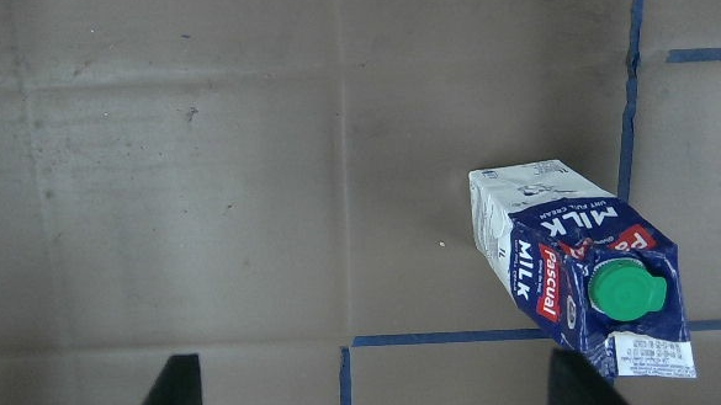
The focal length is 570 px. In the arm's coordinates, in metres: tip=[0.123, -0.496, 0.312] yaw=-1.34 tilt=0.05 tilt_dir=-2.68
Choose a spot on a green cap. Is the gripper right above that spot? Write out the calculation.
Green cap: at (624, 289)
Where the gripper would land: (342, 175)
Error right in the image: about 0.138 m
Error up in the image: about -0.032 m
Image right, in the arm's axes = (cos(yaw), sin(yaw)) = (cos(-1.34), sin(-1.34)) = (0.229, -0.973)
Image up, in the arm's axes = (-sin(yaw), cos(yaw)) = (0.973, 0.229)
Move = error right * image right + error up * image up = 0.138 * (0.229, -0.973) + (-0.032) * (0.973, 0.229) = (0.000, -0.142) m
Goal = tip + move = (0.123, -0.496) + (0.000, -0.142) = (0.123, -0.638) m
Length of the move = sqrt(0.000^2 + (-0.142)^2) = 0.142 m
Lined up (within 0.02 m)? 0.142 >= 0.02, so no
